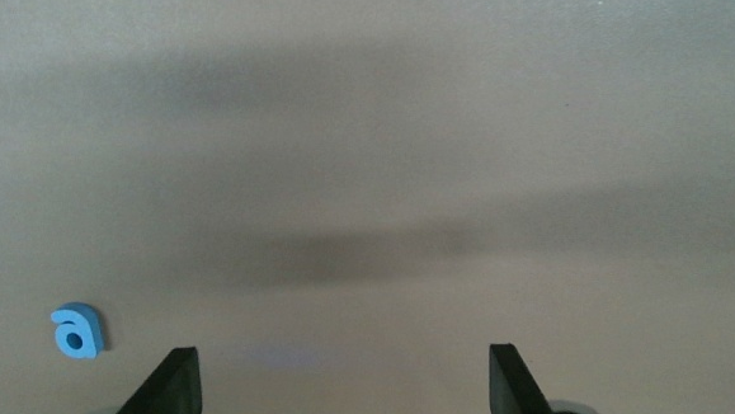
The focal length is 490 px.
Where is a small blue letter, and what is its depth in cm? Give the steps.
Position in the image: (78, 335)
Endpoints: (71, 302), (83, 357)
Apparent size = sqrt((83 - 71)^2 + (357 - 302)^2) = 56 px
True size ≈ 3.4 cm
Depth = focal length * true size / apparent size = 490 * 3.4 / 56 = 29.8 cm
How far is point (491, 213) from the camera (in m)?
0.251
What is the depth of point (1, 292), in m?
0.289
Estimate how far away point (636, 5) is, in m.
0.217
